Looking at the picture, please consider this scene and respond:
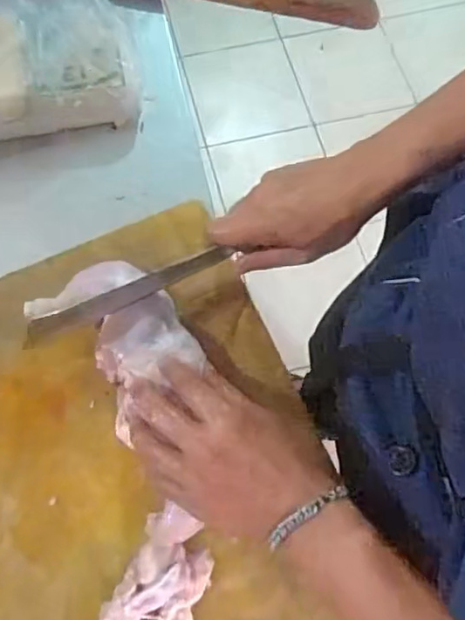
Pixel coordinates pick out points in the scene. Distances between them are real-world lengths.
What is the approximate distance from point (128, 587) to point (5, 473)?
0.424 ft

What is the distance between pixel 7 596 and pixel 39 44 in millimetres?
479

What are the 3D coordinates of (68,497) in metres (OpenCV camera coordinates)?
(-0.135, 0.148, 0.516)

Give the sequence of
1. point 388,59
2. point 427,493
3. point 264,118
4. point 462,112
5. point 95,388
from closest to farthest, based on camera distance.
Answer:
point 427,493 < point 462,112 < point 95,388 < point 264,118 < point 388,59

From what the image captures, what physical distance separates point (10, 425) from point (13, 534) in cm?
8.2

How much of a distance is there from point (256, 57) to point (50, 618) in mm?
1507

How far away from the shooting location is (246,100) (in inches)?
61.02

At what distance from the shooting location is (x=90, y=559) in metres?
0.515

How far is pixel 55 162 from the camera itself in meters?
0.577

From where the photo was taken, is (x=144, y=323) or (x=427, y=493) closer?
(x=427, y=493)

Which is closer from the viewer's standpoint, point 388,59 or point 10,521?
point 10,521

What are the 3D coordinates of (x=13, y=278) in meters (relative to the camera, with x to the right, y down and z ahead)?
(-0.203, -0.031, 0.541)

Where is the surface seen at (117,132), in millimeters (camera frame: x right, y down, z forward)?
(-122, -190, 601)

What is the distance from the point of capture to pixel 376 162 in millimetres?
442

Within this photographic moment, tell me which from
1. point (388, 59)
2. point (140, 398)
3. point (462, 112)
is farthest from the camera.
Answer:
point (388, 59)

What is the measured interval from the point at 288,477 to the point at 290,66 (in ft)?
4.859

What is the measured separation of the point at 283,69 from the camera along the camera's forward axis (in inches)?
65.18

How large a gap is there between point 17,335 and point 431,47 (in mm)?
1656

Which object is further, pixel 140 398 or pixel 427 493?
pixel 140 398

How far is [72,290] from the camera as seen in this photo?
527 mm

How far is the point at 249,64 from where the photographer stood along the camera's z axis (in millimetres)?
1626

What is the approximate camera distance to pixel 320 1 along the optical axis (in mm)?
634

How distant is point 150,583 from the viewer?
1.566 feet
